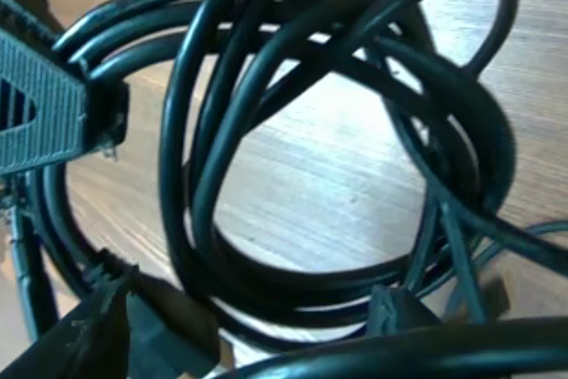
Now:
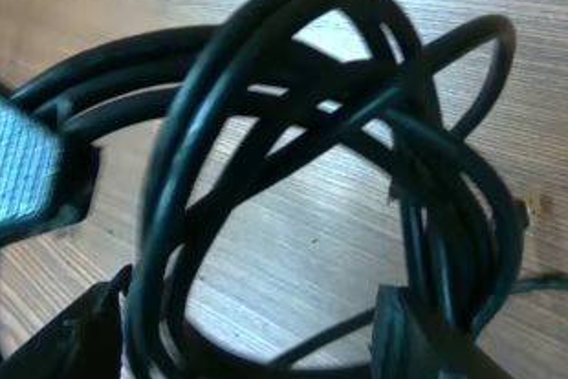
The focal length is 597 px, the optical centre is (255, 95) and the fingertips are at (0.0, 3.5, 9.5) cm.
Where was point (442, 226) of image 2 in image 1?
[441, 138]
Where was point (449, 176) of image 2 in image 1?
[444, 97]
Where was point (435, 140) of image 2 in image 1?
[425, 63]
